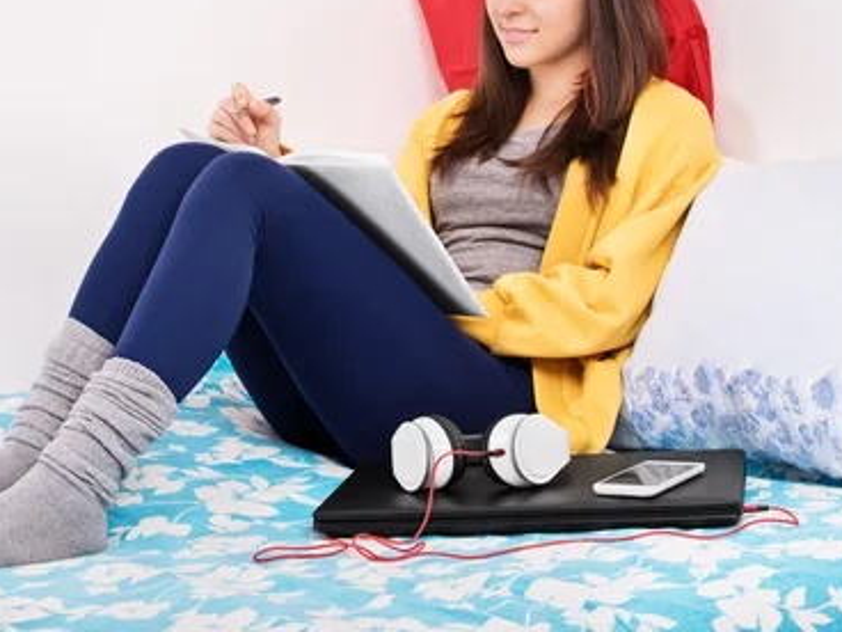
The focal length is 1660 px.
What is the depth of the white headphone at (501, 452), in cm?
153.6
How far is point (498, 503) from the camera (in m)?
1.497
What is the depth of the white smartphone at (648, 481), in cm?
150.5
